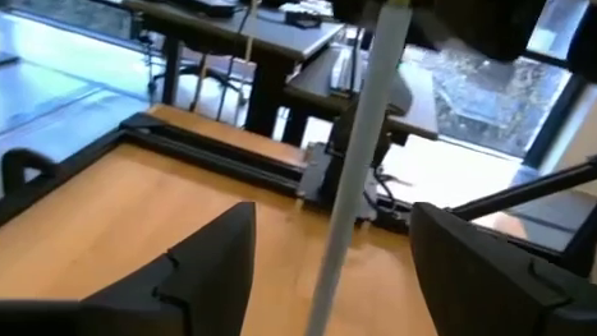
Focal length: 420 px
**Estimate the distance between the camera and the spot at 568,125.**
about 3.03 m

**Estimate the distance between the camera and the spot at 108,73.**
about 3.00 m

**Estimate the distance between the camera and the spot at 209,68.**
about 2.92 m

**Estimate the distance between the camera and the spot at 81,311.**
about 0.03 m

